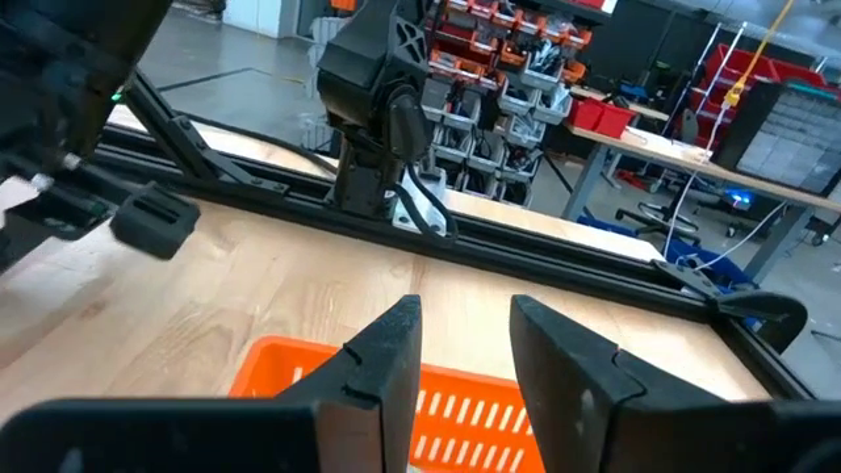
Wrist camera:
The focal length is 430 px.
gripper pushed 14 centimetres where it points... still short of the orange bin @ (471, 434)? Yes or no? No.
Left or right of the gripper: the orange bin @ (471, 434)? right
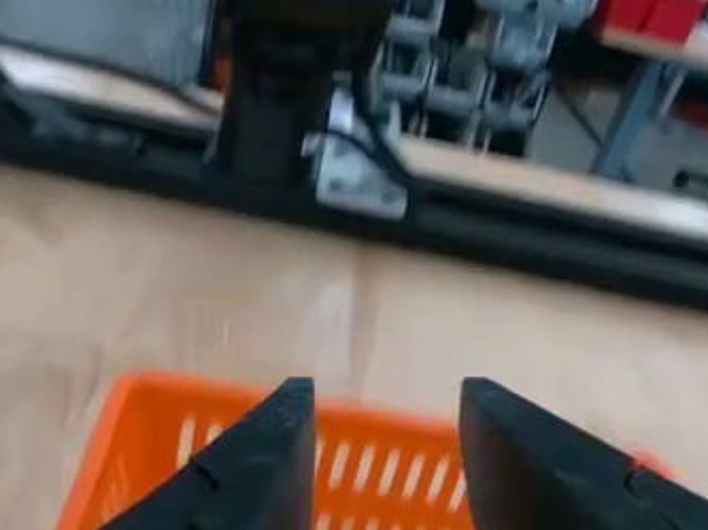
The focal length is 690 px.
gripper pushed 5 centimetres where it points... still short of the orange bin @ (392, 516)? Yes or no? Yes.
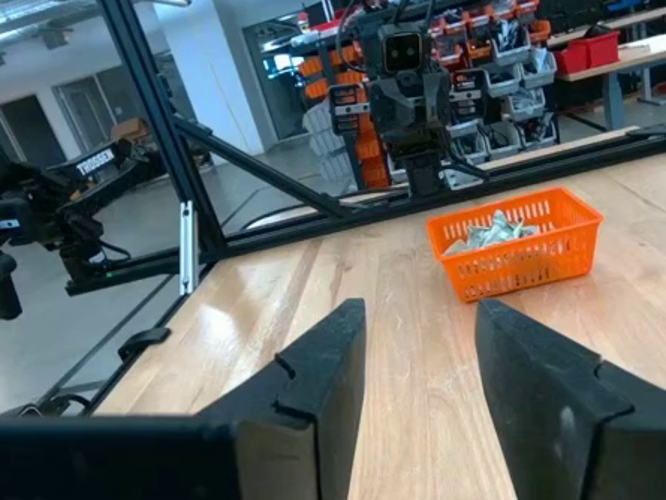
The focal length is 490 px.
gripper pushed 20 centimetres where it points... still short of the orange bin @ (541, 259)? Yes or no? Yes.
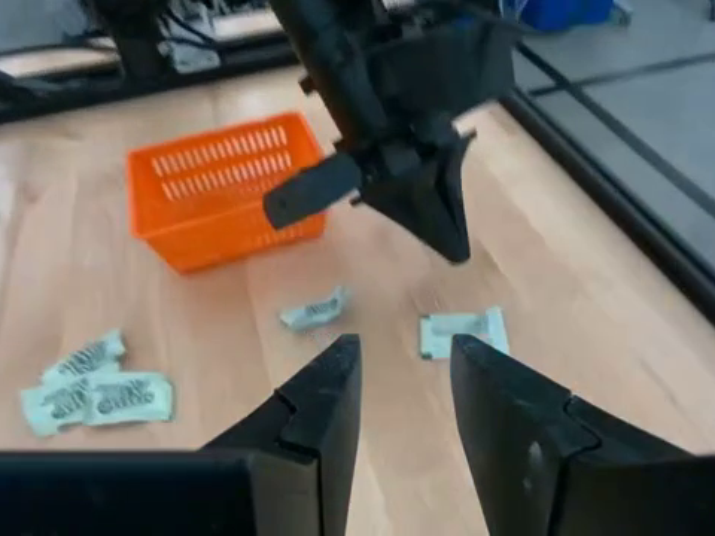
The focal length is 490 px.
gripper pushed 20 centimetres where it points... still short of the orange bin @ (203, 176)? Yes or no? Yes.
